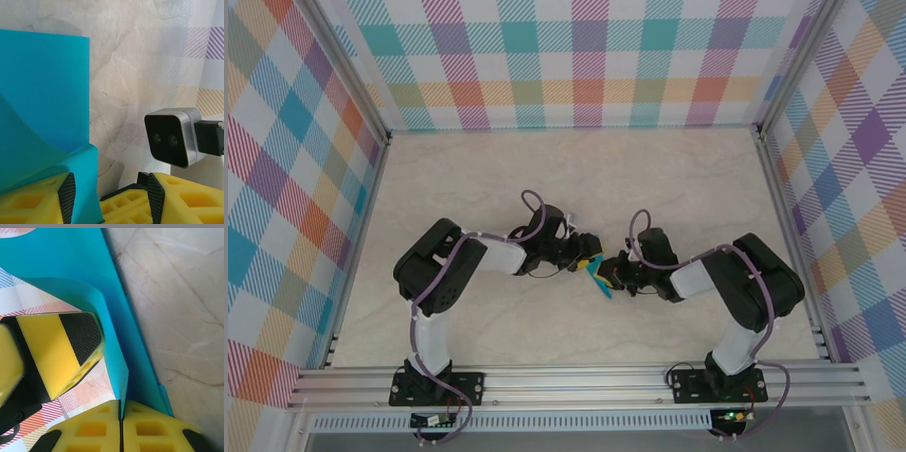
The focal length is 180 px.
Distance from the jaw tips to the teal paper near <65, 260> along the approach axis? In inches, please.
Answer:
1.3 inches.
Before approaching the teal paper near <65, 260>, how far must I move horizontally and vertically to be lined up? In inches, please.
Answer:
1.1 inches left, 2.7 inches up.
